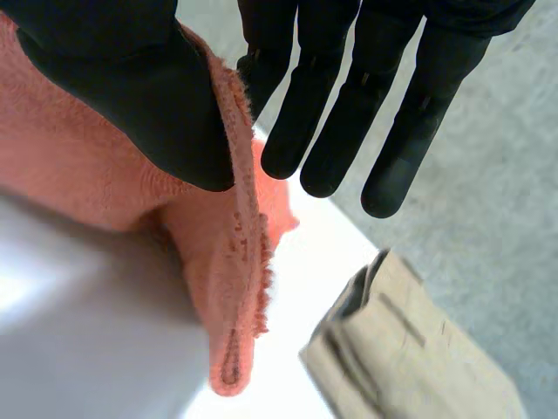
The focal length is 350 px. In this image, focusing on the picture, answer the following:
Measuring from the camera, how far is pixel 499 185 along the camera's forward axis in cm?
54.8

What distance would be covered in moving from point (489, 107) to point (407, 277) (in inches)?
14.15

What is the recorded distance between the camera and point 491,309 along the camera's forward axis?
58.8 cm

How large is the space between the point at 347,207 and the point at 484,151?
23.9 centimetres

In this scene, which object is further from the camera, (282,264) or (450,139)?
(450,139)

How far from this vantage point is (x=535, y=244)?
1.793 ft

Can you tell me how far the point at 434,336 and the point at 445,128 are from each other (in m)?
0.396

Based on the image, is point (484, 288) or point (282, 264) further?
point (484, 288)

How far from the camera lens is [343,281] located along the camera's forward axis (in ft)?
1.347

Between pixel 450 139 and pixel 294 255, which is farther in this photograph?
pixel 450 139

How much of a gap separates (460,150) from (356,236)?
22.0 centimetres

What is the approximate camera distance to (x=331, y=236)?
498 millimetres

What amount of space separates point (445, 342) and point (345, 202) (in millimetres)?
366

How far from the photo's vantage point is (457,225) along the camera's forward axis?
1.905ft

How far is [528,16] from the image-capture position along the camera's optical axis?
0.496m

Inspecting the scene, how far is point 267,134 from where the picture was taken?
0.663m

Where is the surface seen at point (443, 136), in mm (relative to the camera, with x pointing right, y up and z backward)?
(275, 115, -562)

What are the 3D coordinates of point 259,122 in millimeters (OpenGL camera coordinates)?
(-32, 162, -663)

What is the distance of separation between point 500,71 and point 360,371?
0.518 m

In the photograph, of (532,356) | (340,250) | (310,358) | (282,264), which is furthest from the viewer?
(532,356)

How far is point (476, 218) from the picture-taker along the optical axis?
1.866ft

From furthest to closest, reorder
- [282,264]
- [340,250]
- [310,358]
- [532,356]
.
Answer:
1. [532,356]
2. [340,250]
3. [282,264]
4. [310,358]

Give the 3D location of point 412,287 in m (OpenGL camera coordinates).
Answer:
(0.133, -0.079, -0.334)
